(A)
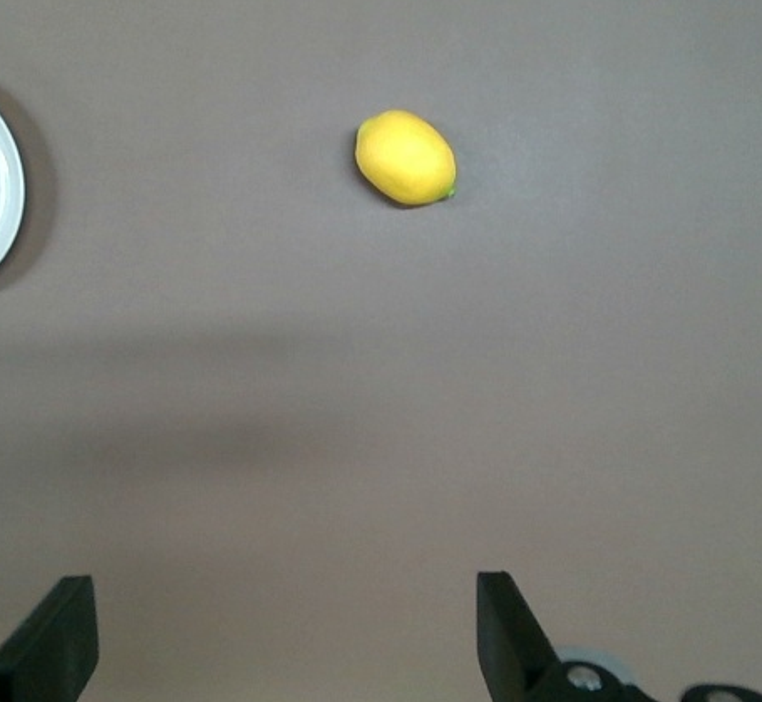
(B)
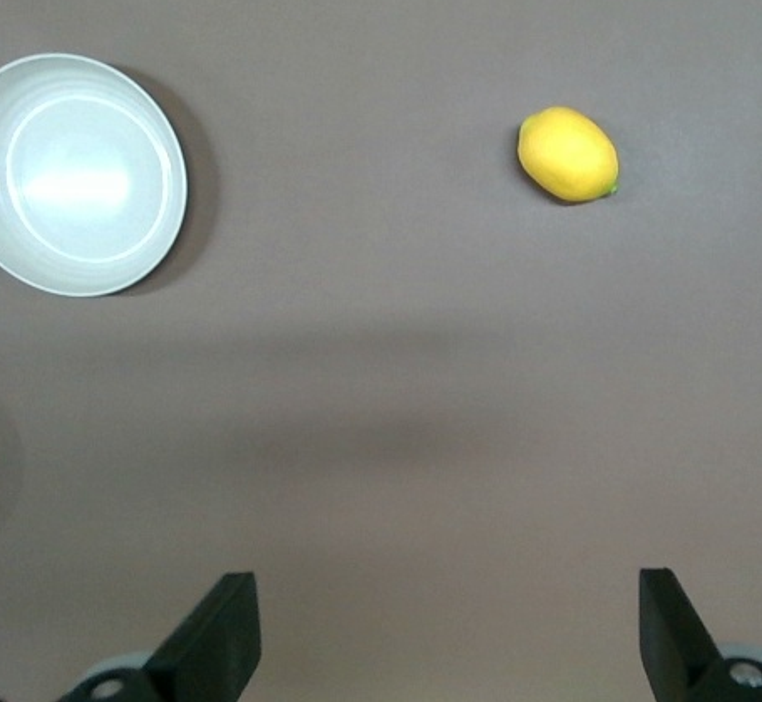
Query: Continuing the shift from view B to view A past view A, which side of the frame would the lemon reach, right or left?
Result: left
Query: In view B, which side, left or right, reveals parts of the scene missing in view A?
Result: left
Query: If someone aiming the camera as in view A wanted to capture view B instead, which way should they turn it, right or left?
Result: left
